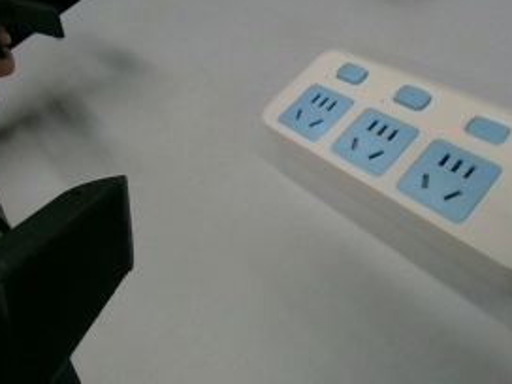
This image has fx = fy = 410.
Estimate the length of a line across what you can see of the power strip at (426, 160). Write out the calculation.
Physical size ≈ 7.4 cm
Edges: (392, 221), (464, 94)
Size in the image = √((464 − 392)² + (221 − 94)²) = 146 px
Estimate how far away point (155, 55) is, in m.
0.391
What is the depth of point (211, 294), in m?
0.221
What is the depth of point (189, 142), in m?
0.300
